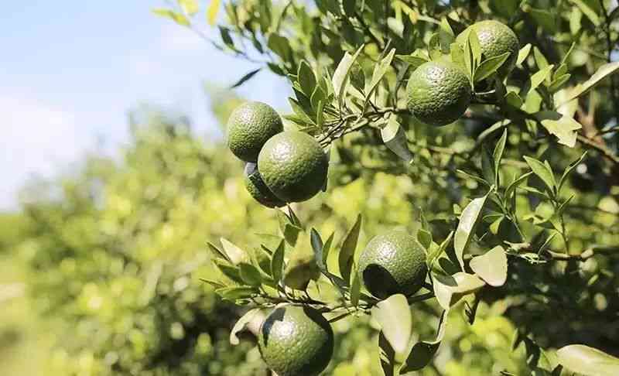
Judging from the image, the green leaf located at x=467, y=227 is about 6.3cm long.
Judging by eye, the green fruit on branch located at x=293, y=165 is 85.6cm from the camera.
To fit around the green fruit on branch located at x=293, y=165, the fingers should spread 6.3cm.
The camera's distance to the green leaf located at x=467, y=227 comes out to 86.9cm.
